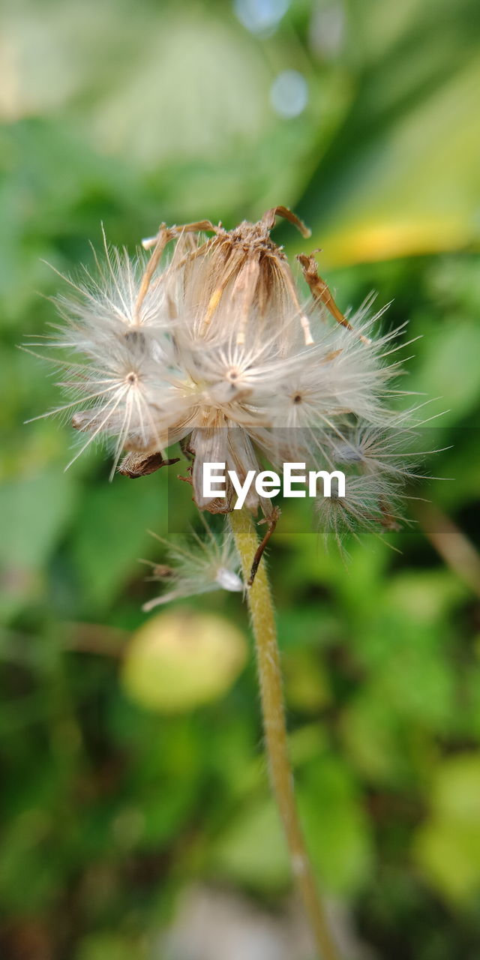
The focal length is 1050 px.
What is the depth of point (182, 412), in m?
0.077
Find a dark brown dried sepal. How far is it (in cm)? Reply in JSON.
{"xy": [143, 463], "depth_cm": 7.8}
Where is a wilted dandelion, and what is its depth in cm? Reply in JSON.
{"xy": [223, 360], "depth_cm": 7.5}
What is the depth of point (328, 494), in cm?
8.1
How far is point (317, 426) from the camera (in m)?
0.079
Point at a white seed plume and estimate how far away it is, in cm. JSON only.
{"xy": [197, 566], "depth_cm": 9.2}
